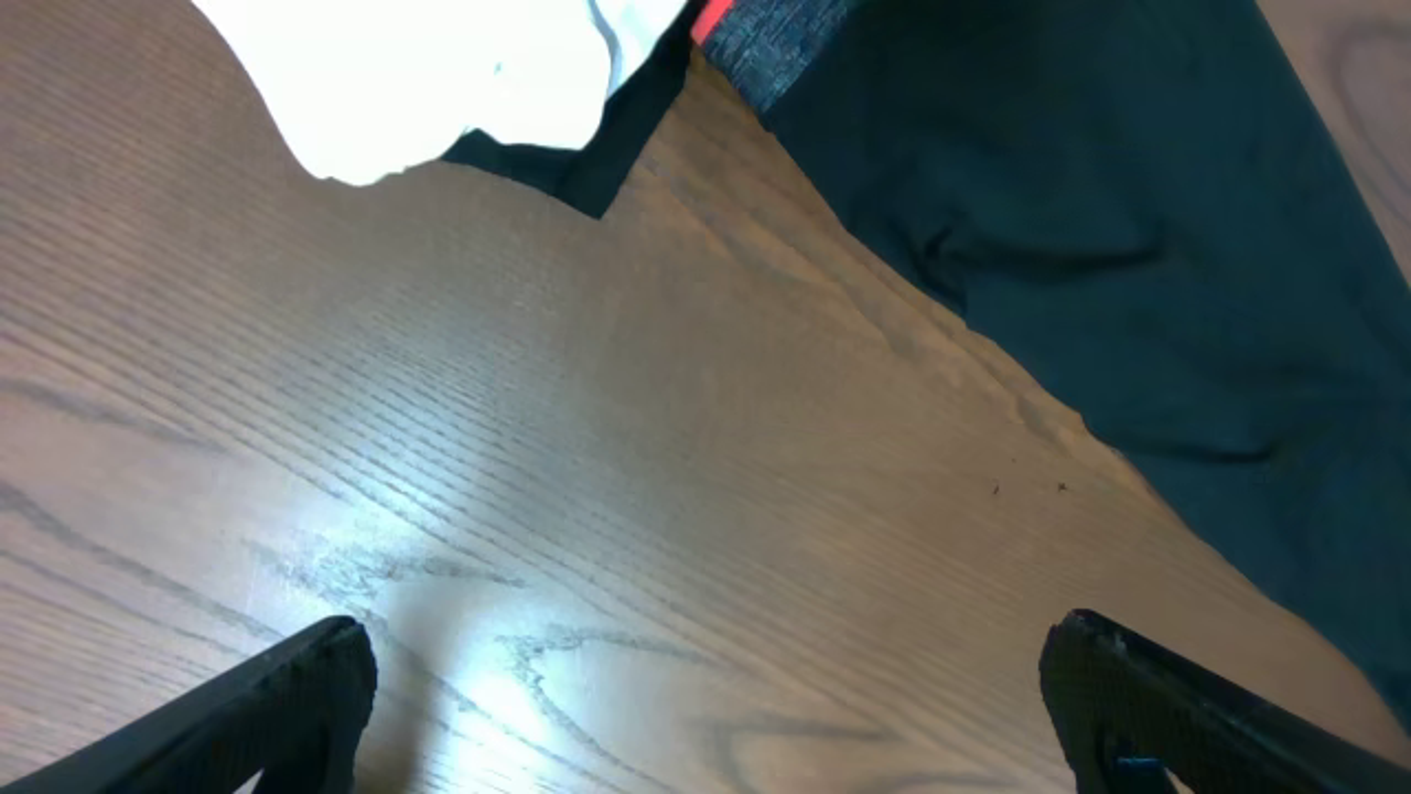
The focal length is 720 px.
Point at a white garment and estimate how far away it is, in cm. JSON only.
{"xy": [384, 76], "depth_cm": 24.9}
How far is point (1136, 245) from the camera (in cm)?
35.2
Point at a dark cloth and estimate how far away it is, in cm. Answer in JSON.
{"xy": [1065, 151], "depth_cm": 33.9}
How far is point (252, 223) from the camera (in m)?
0.297
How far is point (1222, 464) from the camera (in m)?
0.387
